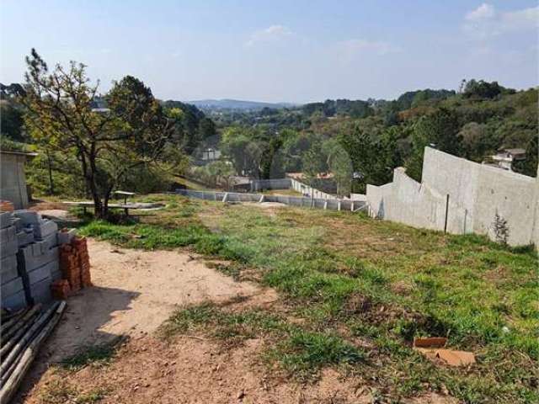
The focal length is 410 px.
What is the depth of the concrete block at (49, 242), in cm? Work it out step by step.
Opposite edges: (57, 232), (45, 251)
True size ≈ 23.1 cm
Size in the image = sqrt((57 - 45)^2 + (251 - 232)^2) = 22 px
Depth = focal length * true size / size in the image = 410 * 23.1 / 22 = 430.5 cm
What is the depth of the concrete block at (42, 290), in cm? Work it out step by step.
Opposite edges: (44, 279), (44, 302)
True size ≈ 22.8 cm
Size in the image = 302 - 279 = 23 px
Depth = focal length * true size / size in the image = 410 * 22.8 / 23 = 406.4 cm
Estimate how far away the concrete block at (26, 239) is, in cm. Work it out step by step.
Opposite edges: (25, 229), (24, 246)
True size ≈ 16.0 cm
Size in the image = sqrt((25 - 24)^2 + (246 - 229)^2) = 17 px
Depth = focal length * true size / size in the image = 410 * 16.0 / 17 = 385.9 cm
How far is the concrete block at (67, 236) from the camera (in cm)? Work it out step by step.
Opposite edges: (57, 235), (75, 235)
True size ≈ 19.5 cm
Size in the image = 75 - 57 = 18 px
Depth = focal length * true size / size in the image = 410 * 19.5 / 18 = 444.2 cm
